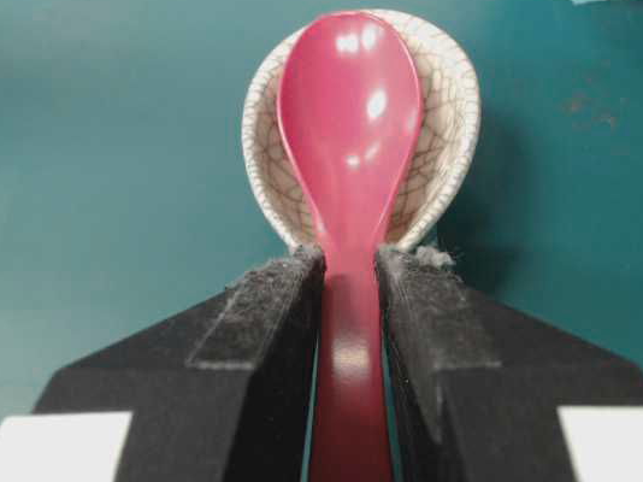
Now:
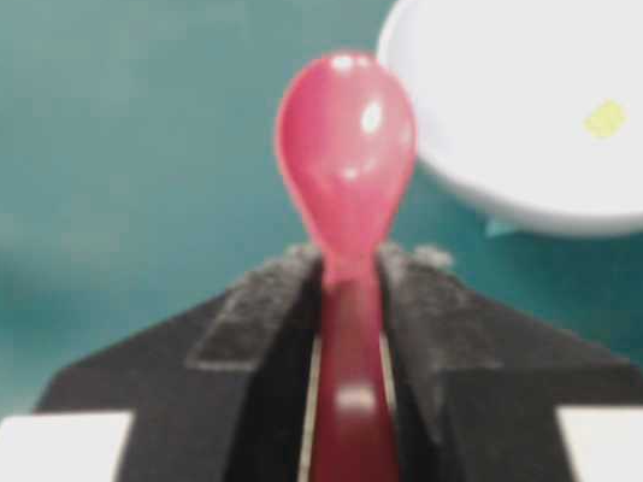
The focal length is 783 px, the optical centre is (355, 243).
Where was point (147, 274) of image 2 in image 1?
[146, 46]
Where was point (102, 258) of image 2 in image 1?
[91, 31]
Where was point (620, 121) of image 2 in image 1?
out of view
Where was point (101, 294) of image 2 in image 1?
[88, 67]
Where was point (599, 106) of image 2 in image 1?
out of view
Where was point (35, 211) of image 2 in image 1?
out of view
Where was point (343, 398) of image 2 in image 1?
moved
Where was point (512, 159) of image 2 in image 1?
out of view
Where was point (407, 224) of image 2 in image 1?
out of view
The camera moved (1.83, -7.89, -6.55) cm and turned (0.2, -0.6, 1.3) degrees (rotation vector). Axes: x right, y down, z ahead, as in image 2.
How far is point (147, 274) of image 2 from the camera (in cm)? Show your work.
Match in image 1: (146, 46)
Lens distortion: small
Without the rotation = (146, 46) rotated by (-0.2, 0.6, -1.3) degrees = (151, 54)
Shift in y = 54 - 274 = -220 px
Pixels from centre = 54 - 243 = -189 px
Depth = (focal length · move down - pixels from centre · move ahead) / shift = (783 · (-7.89) - (-189) · (-6.55)) / (-220) = (-6177.87 - 1237.95) / (-220) = -7415.82 / (-220) = 33.7 cm
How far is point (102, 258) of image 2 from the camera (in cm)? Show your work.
Match in image 1: (91, 31)
Lens distortion: small
Without the rotation = (91, 31) rotated by (-0.2, 0.6, -1.3) degrees = (96, 41)
Shift in y = 41 - 258 = -217 px
Pixels from centre = 41 - 243 = -202 px
Depth = (focal length · move down - pixels from centre · move ahead) / shift = (783 · (-7.89) - (-202) · (-6.55)) / (-217) = (-6177.87 - 1323.1) / (-217) = -7500.97 / (-217) = 34.6 cm
